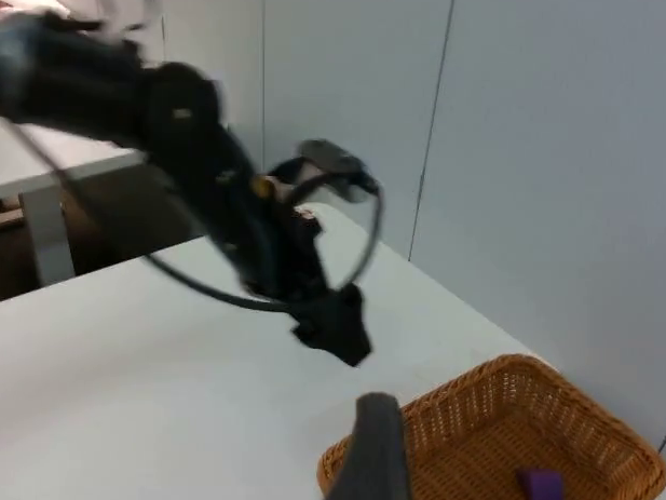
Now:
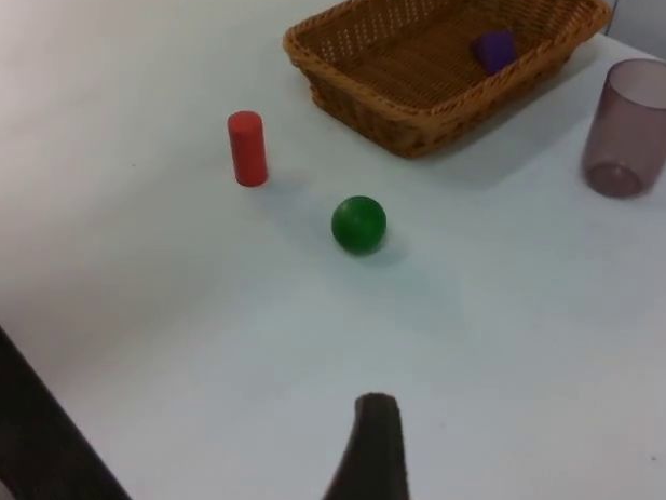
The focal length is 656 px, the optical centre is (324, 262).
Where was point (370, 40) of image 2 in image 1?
[411, 450]
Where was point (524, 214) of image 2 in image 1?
out of view
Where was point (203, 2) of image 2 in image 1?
[247, 362]
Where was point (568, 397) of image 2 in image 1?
out of view
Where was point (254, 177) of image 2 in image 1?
out of view
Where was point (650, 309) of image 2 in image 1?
out of view
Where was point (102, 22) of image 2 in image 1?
[143, 377]
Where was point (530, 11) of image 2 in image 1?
[580, 437]
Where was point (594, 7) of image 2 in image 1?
[650, 461]
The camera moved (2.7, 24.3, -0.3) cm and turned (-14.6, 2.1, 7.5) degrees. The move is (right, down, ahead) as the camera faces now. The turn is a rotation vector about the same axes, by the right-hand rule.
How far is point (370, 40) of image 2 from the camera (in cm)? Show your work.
Same point in image 1: (411, 450)
Lens distortion: small
Corrected for the turn = (411, 450) rotated by (14.6, -2.1, -7.5) degrees = (396, 267)
Disparity in y = 267 - 40 = 227 px
Pixels from centre = 267 - 262 = 5 px
Depth = (focal length * move down - pixels from centre * move ahead) / disparity = (656 * 24.3 - 5 * (-0.3)) / 227 = (15940.8 - (-1.5)) / 227 = 15942.3 / 227 = 70.2 cm
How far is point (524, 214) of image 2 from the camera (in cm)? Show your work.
Same point in image 1: out of view, so can't triangulate
Estimated depth ~ 55.4 cm
